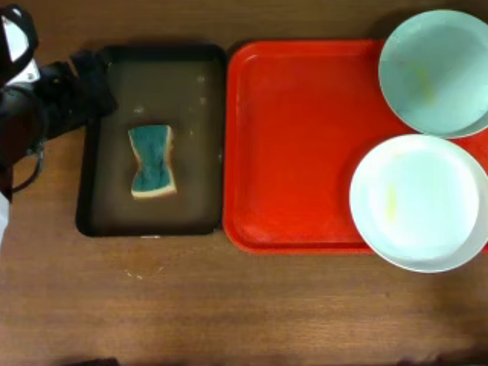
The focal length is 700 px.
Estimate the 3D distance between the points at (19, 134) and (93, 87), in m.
0.15
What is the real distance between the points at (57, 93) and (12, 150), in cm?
14.9
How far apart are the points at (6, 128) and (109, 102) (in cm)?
17.2
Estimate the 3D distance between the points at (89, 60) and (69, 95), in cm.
4.2
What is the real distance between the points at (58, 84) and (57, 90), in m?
0.006
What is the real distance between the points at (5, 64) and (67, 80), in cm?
9.3
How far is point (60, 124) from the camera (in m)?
0.65
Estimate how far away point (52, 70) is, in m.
0.65
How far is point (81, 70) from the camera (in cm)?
67.2
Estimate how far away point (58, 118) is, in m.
0.65
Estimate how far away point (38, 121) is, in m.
0.60
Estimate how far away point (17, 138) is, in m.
0.52
